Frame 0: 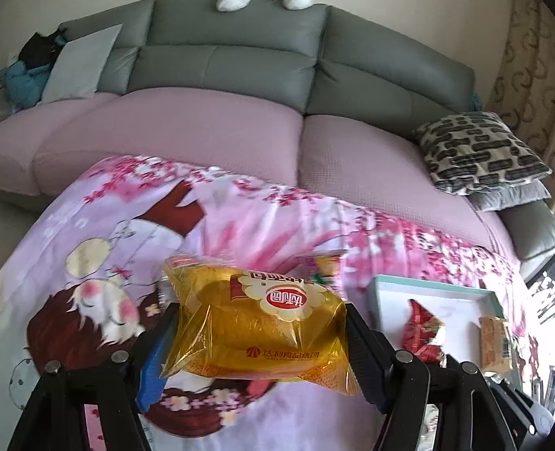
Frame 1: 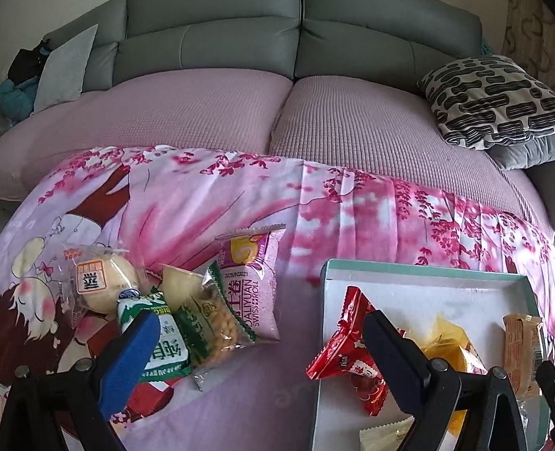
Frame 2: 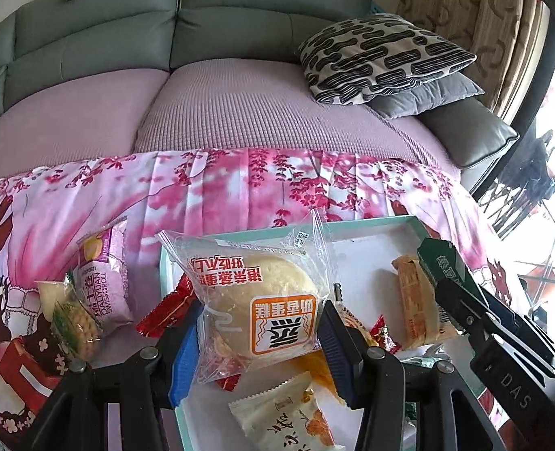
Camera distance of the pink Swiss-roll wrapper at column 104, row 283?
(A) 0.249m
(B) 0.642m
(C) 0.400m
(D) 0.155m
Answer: D
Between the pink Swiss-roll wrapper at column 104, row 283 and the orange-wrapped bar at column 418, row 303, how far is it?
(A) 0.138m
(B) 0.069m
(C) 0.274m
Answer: C
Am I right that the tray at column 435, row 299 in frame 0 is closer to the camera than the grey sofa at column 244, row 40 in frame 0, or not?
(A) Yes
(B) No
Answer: A
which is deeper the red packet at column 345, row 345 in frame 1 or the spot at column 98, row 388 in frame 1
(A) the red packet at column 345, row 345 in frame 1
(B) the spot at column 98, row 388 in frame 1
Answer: A
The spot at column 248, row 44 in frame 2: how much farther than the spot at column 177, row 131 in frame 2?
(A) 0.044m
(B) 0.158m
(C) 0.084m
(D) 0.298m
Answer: D
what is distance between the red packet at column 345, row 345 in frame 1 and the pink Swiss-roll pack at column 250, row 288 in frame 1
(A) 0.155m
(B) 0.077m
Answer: B
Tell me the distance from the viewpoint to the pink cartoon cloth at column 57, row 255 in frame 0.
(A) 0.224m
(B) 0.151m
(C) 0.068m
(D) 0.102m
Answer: A
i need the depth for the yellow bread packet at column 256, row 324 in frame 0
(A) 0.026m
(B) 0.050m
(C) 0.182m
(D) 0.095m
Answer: D
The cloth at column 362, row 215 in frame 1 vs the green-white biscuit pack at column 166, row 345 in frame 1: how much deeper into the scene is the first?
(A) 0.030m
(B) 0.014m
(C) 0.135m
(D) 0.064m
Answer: C
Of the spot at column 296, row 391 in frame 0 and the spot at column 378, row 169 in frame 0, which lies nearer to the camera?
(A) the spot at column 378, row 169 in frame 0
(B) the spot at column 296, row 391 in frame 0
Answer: B
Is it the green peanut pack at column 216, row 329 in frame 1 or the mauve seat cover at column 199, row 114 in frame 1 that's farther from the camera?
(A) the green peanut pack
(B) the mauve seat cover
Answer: B
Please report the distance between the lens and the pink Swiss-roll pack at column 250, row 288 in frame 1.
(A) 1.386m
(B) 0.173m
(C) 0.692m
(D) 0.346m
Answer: B
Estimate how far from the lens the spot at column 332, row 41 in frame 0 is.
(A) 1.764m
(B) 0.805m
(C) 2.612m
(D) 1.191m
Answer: B
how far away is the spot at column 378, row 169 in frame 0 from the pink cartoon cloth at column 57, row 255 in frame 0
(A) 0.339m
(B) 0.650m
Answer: B
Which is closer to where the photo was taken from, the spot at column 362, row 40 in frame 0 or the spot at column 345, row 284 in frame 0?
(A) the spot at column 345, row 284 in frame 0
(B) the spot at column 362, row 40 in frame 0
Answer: A
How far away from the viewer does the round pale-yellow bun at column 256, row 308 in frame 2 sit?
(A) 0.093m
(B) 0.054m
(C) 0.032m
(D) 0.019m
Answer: A
